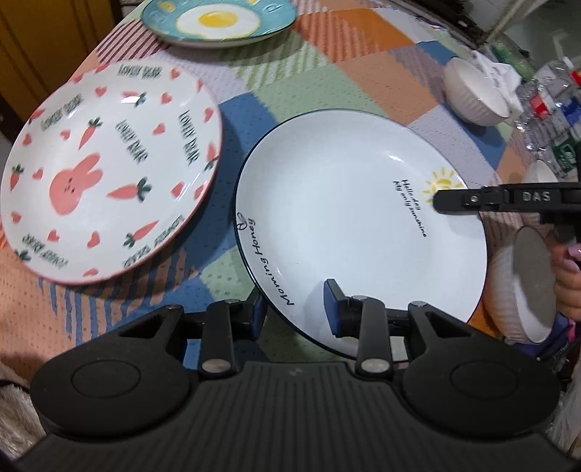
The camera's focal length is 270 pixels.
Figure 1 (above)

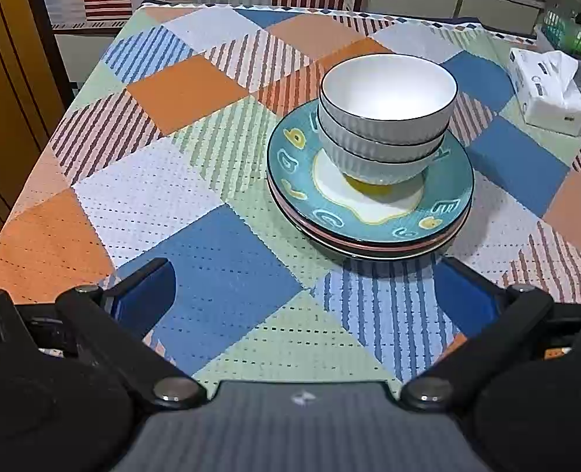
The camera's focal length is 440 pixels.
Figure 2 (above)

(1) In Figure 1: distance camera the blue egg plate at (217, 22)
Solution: Roughly 26.3 cm from the viewpoint.
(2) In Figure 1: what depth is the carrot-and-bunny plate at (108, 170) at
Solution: Around 17.1 cm.
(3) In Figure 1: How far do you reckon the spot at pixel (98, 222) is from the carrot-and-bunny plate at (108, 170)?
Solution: Roughly 4.3 cm.
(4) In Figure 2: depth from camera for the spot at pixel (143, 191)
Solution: Looks like 41.7 cm.
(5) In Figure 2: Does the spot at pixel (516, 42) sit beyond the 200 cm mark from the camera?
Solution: No.
